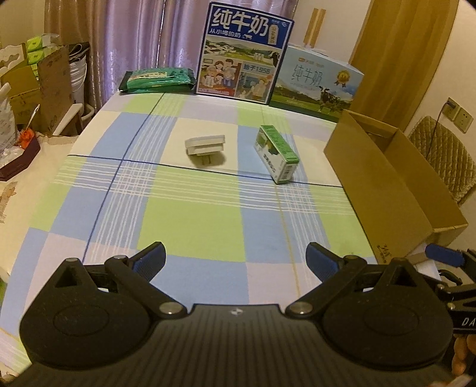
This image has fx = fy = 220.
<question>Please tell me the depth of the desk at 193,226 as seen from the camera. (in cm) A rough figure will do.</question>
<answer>31 cm</answer>
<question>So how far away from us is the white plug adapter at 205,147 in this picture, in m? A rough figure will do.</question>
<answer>0.37 m</answer>
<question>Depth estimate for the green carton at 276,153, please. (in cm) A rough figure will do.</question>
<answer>39 cm</answer>
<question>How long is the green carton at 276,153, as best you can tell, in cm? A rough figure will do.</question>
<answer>12 cm</answer>
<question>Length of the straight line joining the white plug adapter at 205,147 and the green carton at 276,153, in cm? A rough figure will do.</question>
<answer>13 cm</answer>
